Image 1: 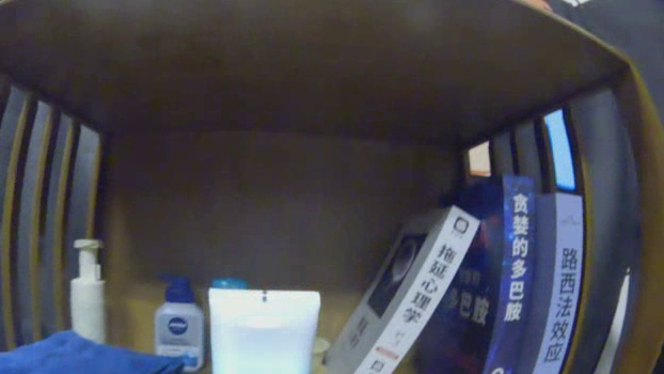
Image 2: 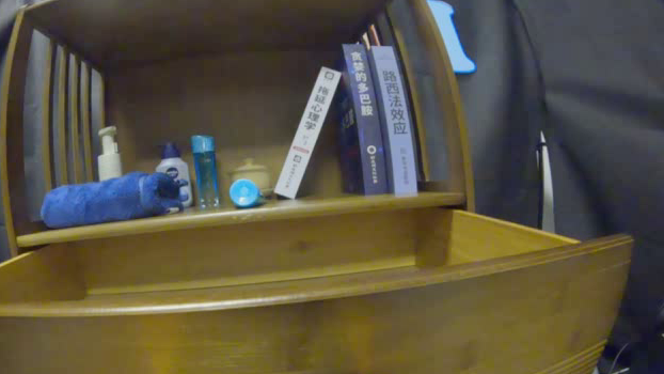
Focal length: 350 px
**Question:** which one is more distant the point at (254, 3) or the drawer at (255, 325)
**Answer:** The point at (254, 3) sits farther back.

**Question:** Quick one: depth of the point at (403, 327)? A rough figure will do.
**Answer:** It's about 14 cm away.

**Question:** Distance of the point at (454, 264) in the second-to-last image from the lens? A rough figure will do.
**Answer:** About 30 cm from the camera.

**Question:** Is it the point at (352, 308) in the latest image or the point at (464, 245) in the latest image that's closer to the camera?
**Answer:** The point at (352, 308) in the latest image is the nearer one.

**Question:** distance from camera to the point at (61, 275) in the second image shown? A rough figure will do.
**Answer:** Somewhere near 32 cm.

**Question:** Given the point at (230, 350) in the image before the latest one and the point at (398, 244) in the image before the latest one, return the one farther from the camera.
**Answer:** The point at (398, 244) in the image before the latest one is the farther one.

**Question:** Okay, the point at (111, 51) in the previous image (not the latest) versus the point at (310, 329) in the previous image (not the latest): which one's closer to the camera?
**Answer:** The point at (310, 329) in the previous image (not the latest) is closer to the camera.

